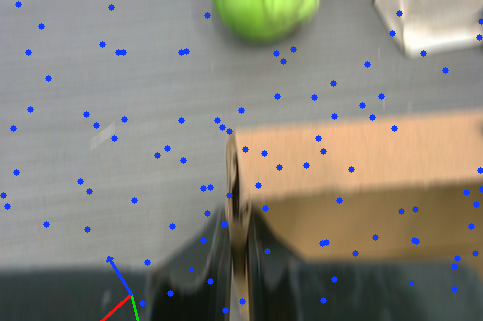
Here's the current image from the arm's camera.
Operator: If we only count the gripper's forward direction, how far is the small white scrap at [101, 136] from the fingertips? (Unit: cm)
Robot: 11 centimeters
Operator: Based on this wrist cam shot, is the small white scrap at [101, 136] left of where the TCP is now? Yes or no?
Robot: Yes
